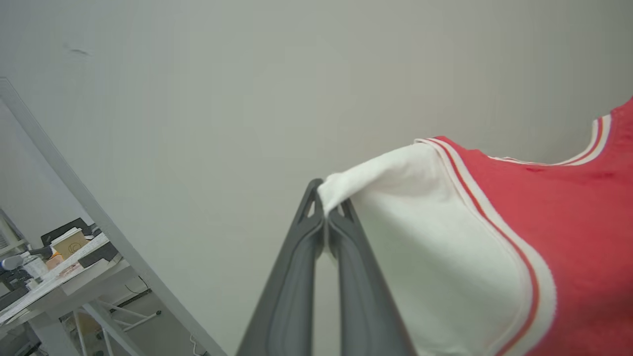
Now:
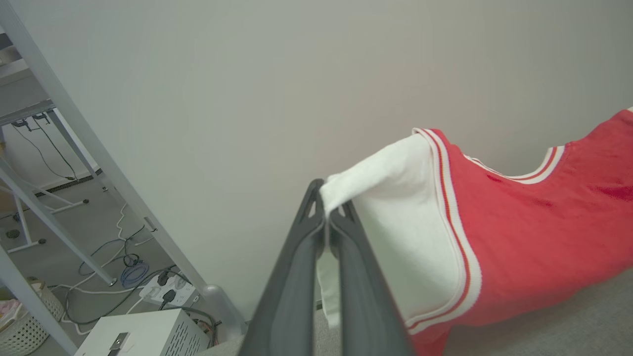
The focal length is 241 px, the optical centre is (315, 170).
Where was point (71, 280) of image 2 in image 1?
out of view
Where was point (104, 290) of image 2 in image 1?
out of view
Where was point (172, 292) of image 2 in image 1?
out of view
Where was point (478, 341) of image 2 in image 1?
out of view
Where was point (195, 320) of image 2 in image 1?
out of view
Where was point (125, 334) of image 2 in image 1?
out of view
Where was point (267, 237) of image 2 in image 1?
out of view
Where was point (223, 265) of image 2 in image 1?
out of view
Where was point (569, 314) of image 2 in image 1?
out of view
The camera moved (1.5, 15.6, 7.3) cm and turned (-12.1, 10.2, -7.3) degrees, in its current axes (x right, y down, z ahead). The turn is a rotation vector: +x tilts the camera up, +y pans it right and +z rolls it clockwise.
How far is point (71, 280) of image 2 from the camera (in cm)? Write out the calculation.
Same point in image 1: out of view, so can't triangulate
Depth ~ 104.7 cm
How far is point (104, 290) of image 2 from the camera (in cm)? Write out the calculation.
Same point in image 1: out of view, so can't triangulate
Depth ~ 94.6 cm
